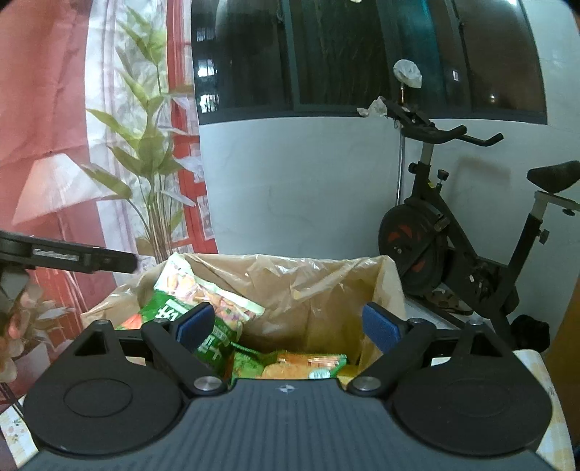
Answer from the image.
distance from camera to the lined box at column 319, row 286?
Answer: Approx. 31.4 cm
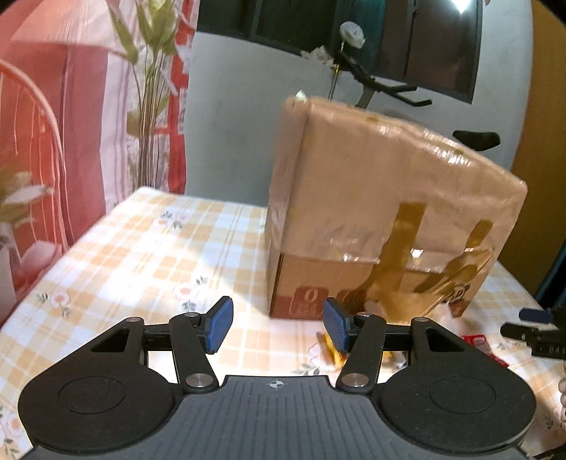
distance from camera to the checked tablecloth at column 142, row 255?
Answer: Approx. 34.1 cm
